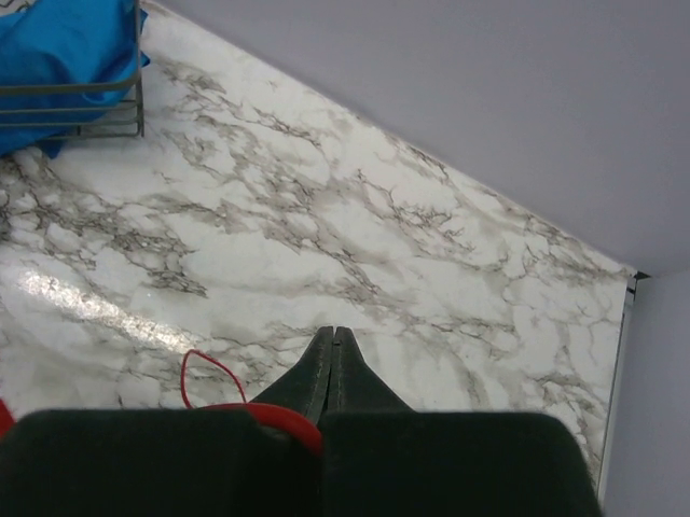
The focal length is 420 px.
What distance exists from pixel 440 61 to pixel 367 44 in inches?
3.60

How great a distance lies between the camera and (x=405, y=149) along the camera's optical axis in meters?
0.618

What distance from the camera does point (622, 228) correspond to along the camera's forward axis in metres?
0.614

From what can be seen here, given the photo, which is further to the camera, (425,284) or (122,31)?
(425,284)

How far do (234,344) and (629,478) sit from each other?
55.3cm

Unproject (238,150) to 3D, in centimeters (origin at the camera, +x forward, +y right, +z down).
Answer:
(54.5, -14.1, -14.3)

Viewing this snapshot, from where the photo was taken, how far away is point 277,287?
0.510m

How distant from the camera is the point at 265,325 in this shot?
49.3cm

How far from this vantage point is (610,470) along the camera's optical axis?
58.5 cm

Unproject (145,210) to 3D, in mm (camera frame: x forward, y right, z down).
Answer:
(491, -237, -59)

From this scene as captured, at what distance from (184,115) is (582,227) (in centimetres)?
59.4

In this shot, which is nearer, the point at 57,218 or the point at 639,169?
the point at 57,218

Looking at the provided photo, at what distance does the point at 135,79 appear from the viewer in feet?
1.290

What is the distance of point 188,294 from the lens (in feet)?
1.571

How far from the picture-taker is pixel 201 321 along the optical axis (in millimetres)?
474

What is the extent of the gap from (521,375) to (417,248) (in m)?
0.221
